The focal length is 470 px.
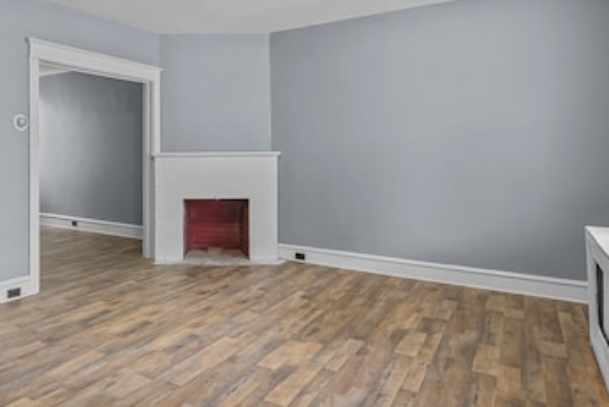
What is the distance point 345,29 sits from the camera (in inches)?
191

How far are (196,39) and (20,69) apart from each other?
210 cm

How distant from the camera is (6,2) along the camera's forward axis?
3.26 m

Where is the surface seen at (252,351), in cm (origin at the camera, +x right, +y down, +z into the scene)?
(-34, 88, 292)

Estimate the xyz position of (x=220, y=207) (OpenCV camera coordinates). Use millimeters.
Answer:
(-1024, 30, 5515)

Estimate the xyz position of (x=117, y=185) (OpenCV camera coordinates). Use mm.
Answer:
(-2702, -251, 6333)

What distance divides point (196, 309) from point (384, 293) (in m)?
1.64

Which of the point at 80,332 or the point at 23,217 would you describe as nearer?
the point at 80,332

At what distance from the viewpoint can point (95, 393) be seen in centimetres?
226

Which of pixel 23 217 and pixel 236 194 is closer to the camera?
pixel 23 217

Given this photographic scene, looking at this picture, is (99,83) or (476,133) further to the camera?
(99,83)

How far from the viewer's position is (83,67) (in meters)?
4.02

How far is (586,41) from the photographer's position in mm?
4099

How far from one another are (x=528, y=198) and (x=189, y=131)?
3291 mm

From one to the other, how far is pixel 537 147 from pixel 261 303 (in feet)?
8.63

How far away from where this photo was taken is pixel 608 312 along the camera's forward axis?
9.42ft

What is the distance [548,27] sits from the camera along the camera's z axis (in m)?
4.18

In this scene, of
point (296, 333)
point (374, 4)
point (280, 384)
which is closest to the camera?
point (280, 384)

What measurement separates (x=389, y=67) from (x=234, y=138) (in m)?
1.78

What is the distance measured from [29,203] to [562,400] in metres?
3.78

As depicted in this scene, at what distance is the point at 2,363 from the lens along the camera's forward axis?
8.10 ft

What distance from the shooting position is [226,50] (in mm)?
5125

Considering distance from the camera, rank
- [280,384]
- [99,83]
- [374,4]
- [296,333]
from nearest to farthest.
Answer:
1. [280,384]
2. [296,333]
3. [374,4]
4. [99,83]
